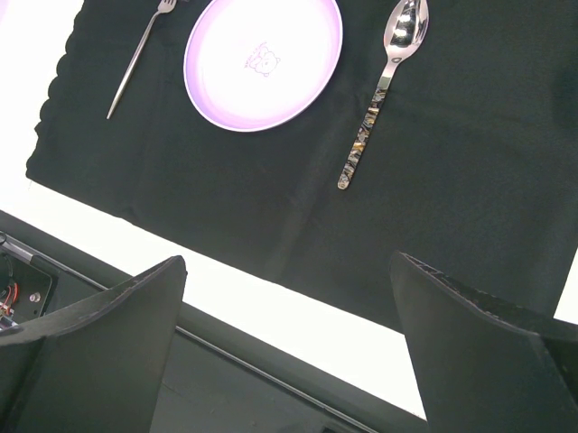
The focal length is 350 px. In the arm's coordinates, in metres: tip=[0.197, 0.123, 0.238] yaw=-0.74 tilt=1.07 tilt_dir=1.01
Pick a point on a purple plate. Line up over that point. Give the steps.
Purple plate: at (262, 58)
Going straight down, the gripper lands at: (358, 270)
Offset right in the image ≈ -0.107 m
Offset up in the image ≈ 0.256 m
Image right, in the arm's axes = (cos(yaw), sin(yaw)) = (cos(-0.74), sin(-0.74)) = (0.738, -0.674)
Image up, in the arm's axes = (-sin(yaw), cos(yaw)) = (0.674, 0.738)
Move = offset right * image right + offset up * image up = -0.107 * (0.738, -0.674) + 0.256 * (0.674, 0.738) = (0.094, 0.261) m
New position = tip + move = (0.197, 0.123) + (0.094, 0.261) = (0.291, 0.384) m
Distance to move = sqrt(0.094^2 + 0.261^2) = 0.277 m
Lined up already (within 0.02 m)? 0.277 >= 0.02, so no
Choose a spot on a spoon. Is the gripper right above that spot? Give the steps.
Spoon: at (406, 29)
Going straight down, the gripper lands at: (358, 270)
Offset right in the image ≈ 0.060 m
Offset up in the image ≈ 0.246 m
Image right, in the arm's axes = (cos(yaw), sin(yaw)) = (cos(-0.74), sin(-0.74)) = (0.738, -0.674)
Image up, in the arm's axes = (-sin(yaw), cos(yaw)) = (0.674, 0.738)
Move = offset right * image right + offset up * image up = 0.060 * (0.738, -0.674) + 0.246 * (0.674, 0.738) = (0.210, 0.141) m
New position = tip + move = (0.197, 0.123) + (0.210, 0.141) = (0.407, 0.264) m
Distance to move = sqrt(0.210^2 + 0.141^2) = 0.253 m
Lined up (within 0.02 m)? 0.253 >= 0.02, so no
